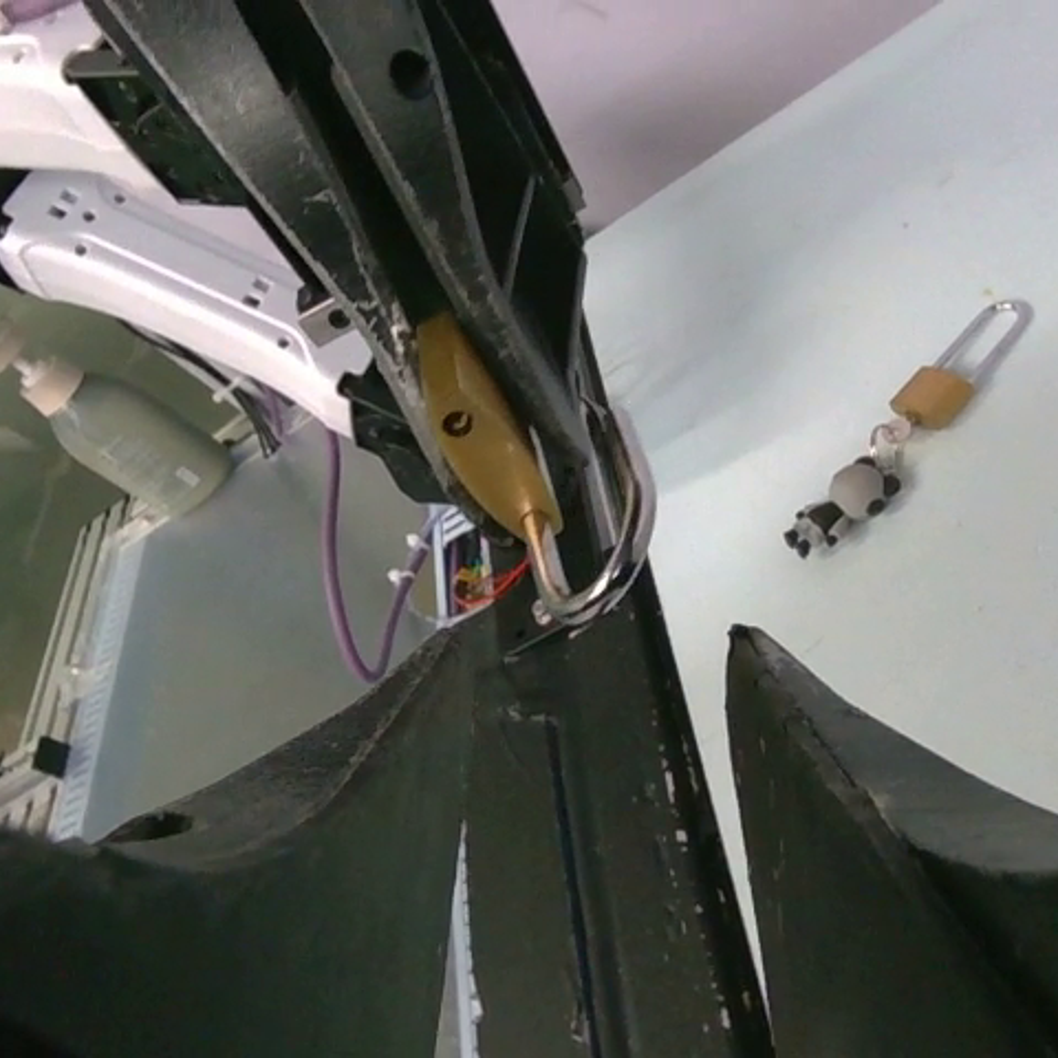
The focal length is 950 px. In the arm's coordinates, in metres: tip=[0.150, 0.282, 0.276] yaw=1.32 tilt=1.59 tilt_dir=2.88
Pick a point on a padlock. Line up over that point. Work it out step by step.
Padlock: pixel (929, 402)
Where the gripper would land: (998, 1008)
Offset right in the image ≈ 0.039 m, ignoring height (the point only appears left of the landing spot because of the viewpoint)
Offset up in the image ≈ 0.259 m
Image right, in the arm's axes = (cos(yaw), sin(yaw)) = (cos(1.32), sin(1.32)) = (0.248, 0.969)
Image up, in the arm's axes = (-sin(yaw), cos(yaw)) = (-0.969, 0.248)
Move = offset right × image right + offset up × image up = 0.039 × (0.248, 0.969) + 0.259 × (-0.969, 0.248) = (-0.241, 0.102) m
New position = tip + move = (0.150, 0.282) + (-0.241, 0.102) = (-0.091, 0.384) m
Length of the move = √((-0.241)² + 0.102²) = 0.262 m
Lined up to begin with (within 0.02 m)? 0.262 ≥ 0.02, so no
